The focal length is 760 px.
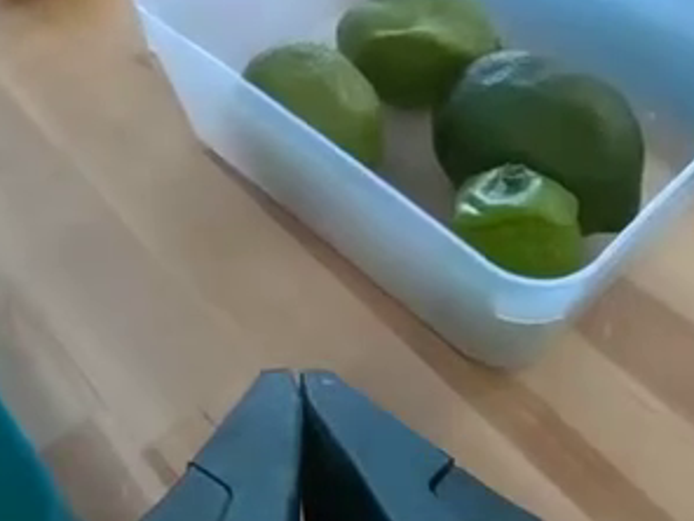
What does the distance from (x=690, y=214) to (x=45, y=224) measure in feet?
0.78

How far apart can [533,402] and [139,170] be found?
172 millimetres

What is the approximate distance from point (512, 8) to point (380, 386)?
0.15m

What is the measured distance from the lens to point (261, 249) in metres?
0.28

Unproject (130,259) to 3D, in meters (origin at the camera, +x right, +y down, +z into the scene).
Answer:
(-0.082, 0.000, 0.278)

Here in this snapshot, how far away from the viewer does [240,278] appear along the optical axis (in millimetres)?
273

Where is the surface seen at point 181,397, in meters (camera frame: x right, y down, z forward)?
(-0.055, 0.045, 0.247)

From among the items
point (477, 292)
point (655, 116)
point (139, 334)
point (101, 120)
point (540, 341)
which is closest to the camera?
point (477, 292)

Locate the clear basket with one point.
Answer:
[481,109]

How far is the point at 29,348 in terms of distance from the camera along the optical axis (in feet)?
0.84

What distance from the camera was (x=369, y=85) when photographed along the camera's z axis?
0.901 ft

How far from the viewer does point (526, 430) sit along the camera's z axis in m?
0.24

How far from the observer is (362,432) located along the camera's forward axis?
0.08 metres

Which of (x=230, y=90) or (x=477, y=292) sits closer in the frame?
(x=477, y=292)

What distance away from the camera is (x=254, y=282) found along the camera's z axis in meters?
0.27

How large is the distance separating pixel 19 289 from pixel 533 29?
217mm

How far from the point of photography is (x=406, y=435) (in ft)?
0.28

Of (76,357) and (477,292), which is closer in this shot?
(477,292)
